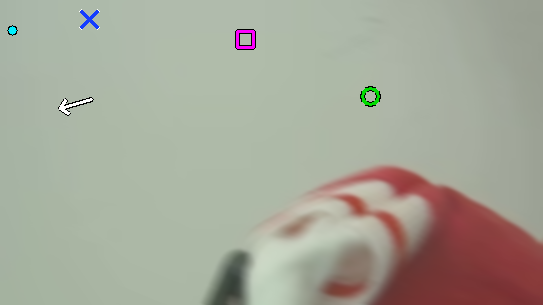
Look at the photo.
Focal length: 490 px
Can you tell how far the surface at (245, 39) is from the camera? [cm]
around 56.1 cm

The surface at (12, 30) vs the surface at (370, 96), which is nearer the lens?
the surface at (12, 30)

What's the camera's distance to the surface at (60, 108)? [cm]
around 48.6 cm

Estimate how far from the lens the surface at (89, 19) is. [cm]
around 52.0 cm

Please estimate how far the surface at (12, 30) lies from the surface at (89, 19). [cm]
around 7.5 cm

